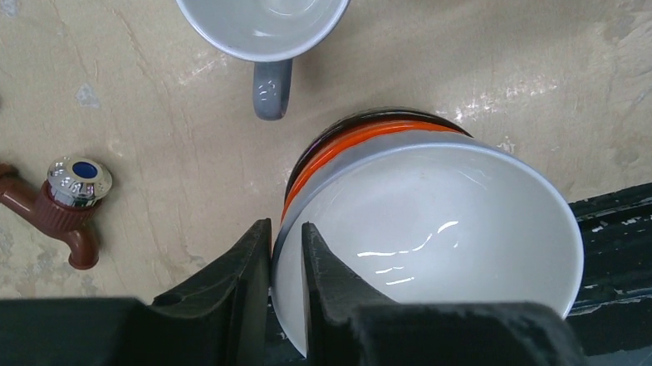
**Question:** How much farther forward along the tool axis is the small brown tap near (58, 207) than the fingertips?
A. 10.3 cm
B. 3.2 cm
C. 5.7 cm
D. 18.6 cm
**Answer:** C

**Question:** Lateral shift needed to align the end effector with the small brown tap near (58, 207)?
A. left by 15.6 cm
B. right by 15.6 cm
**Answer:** A

